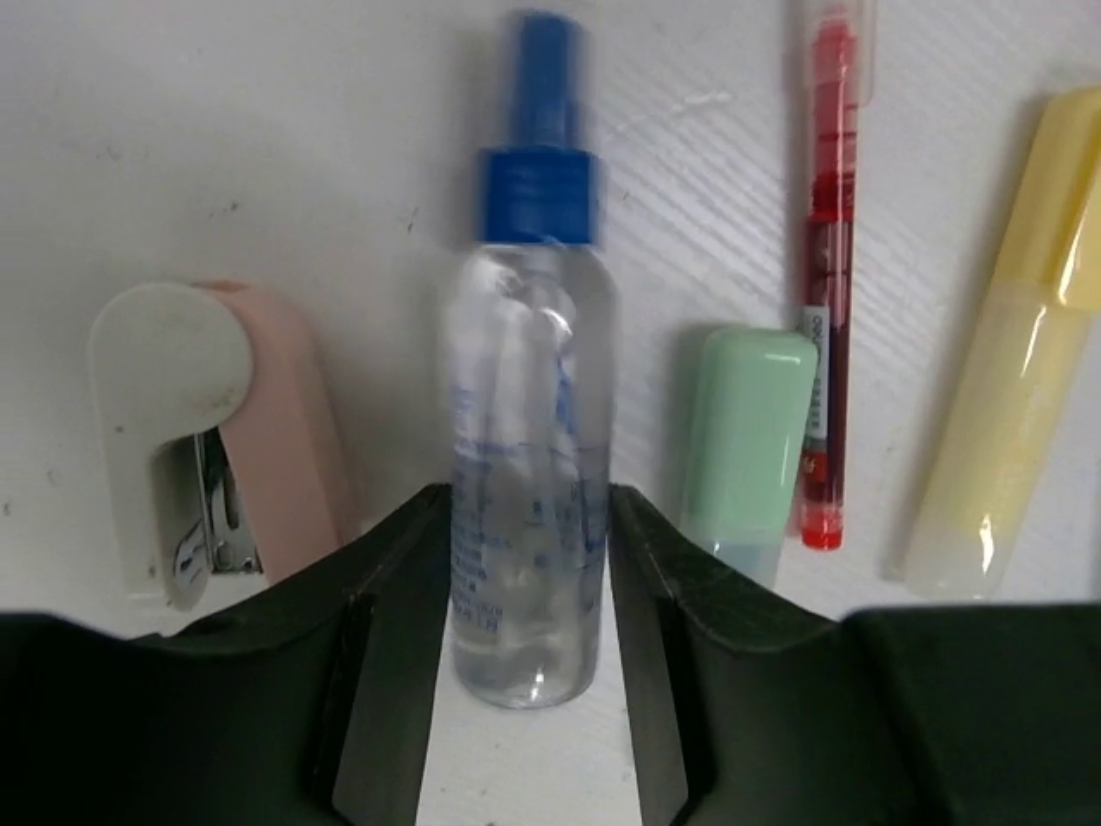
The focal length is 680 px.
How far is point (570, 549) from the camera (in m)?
0.126
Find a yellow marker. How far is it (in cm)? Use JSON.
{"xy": [1041, 305], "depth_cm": 14.5}
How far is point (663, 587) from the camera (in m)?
0.086
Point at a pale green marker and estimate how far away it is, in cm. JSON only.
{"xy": [754, 370], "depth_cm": 14.0}
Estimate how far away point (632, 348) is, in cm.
14.8
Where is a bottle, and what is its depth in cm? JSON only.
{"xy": [534, 305], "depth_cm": 11.5}
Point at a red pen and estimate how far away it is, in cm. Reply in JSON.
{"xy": [838, 26], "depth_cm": 13.4}
